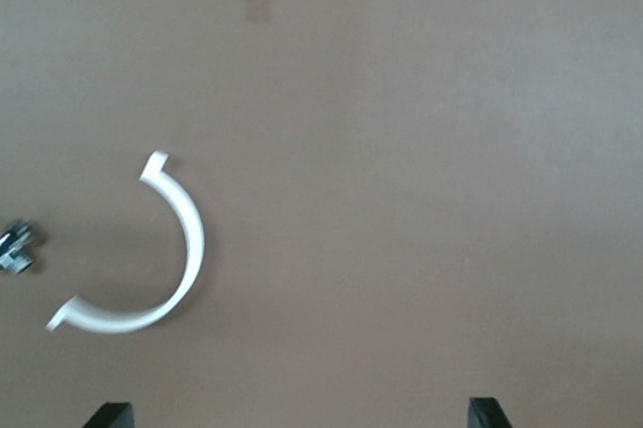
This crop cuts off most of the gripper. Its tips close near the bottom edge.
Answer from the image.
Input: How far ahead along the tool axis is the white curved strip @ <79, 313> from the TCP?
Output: Approximately 0.363 m.
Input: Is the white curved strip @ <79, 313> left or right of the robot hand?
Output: Left.
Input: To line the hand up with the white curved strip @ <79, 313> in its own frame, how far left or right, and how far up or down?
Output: Left by 0.236 m, down by 0.078 m.
